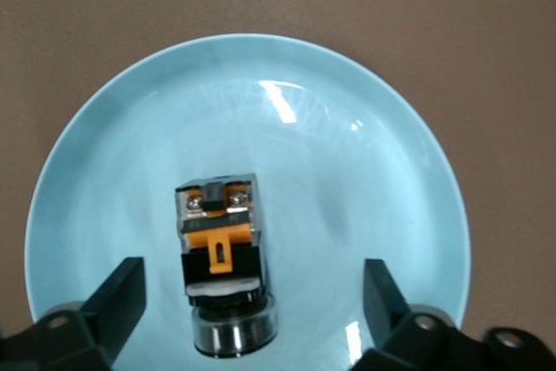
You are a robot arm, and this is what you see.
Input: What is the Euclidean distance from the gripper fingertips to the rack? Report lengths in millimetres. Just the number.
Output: Not in view.
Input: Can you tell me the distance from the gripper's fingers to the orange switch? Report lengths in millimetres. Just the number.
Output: 26
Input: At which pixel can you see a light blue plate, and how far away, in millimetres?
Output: (376, 170), 176 mm
